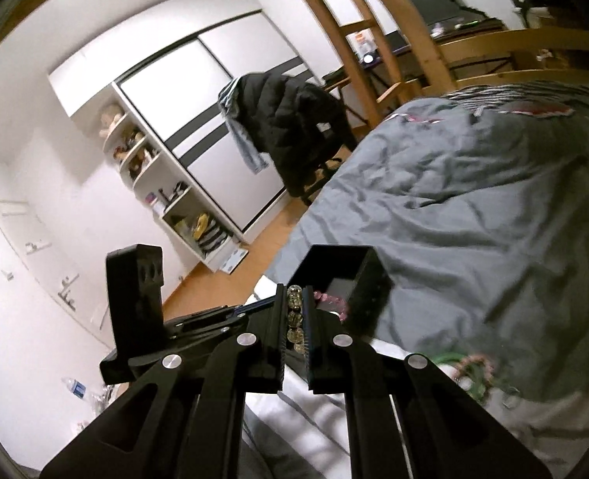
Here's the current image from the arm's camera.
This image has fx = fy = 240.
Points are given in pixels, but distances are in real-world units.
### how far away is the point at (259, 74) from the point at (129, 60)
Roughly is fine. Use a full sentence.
The actual distance between the point at (129, 60) and the point at (259, 74) is close to 1.4 m.

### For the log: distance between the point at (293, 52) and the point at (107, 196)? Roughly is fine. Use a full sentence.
The estimated distance from the point at (107, 196) to the point at (293, 52) is 2.5 m.

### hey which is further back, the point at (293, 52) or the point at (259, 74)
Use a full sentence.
Of the point at (293, 52) and the point at (259, 74), the camera is farther from the point at (293, 52).

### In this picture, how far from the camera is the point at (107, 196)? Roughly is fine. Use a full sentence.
The estimated depth of the point at (107, 196) from the camera is 1.8 m.

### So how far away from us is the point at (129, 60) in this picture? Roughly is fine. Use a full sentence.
In this image, the depth of the point at (129, 60) is roughly 1.3 m.

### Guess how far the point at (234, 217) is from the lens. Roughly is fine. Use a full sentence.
The point at (234, 217) is at a depth of 2.1 m.

